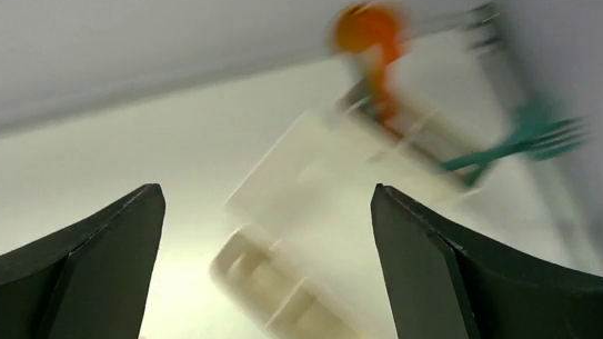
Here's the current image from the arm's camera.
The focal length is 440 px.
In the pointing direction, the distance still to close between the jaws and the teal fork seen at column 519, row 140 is 12.3 centimeters.
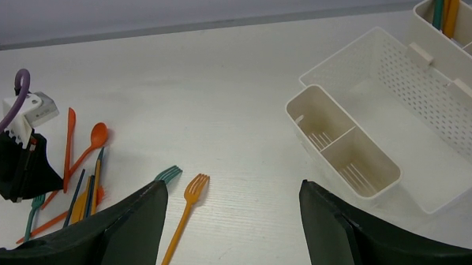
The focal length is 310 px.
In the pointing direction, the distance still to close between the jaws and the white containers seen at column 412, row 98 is 22.1 centimeters.
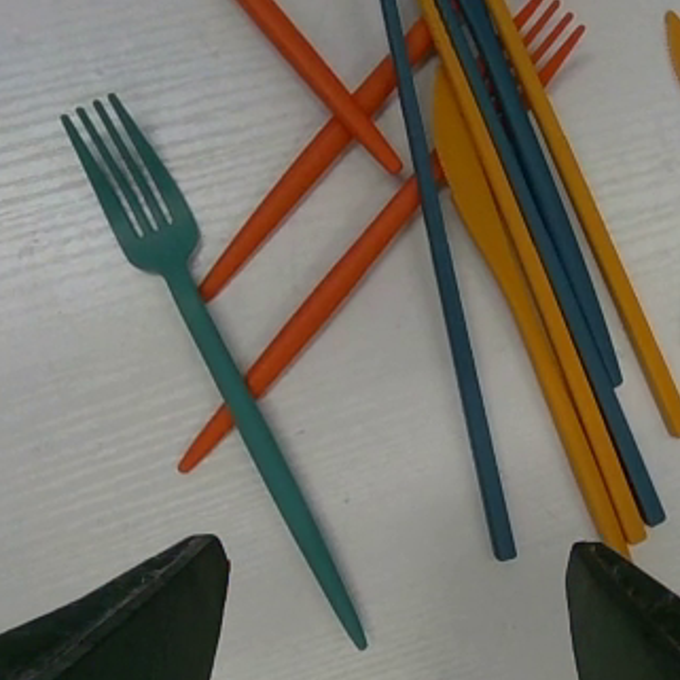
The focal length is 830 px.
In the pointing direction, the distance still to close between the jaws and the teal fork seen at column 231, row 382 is 9.3 centimeters.
